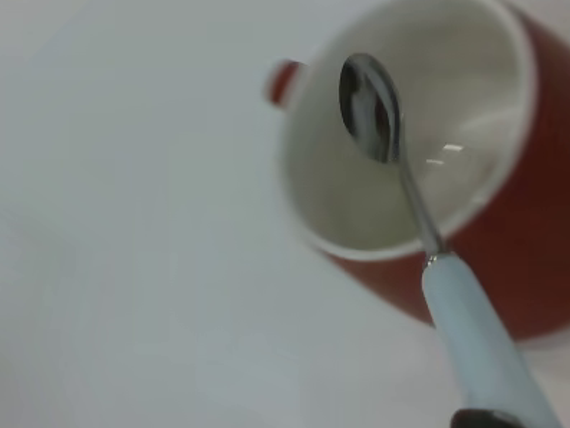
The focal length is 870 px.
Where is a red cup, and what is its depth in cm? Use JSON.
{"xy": [530, 157], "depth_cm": 20.1}
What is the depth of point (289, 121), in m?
0.250
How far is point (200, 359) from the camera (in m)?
0.369
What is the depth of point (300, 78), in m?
0.251
